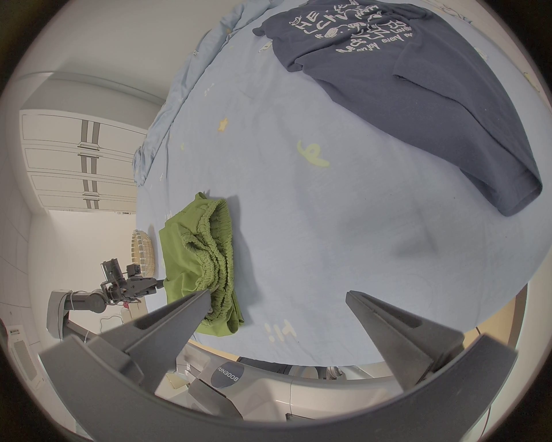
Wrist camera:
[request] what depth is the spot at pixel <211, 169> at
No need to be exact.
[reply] 28 centimetres
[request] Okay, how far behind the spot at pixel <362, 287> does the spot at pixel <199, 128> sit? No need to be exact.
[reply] 22 centimetres
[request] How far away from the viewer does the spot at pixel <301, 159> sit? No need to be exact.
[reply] 17 centimetres
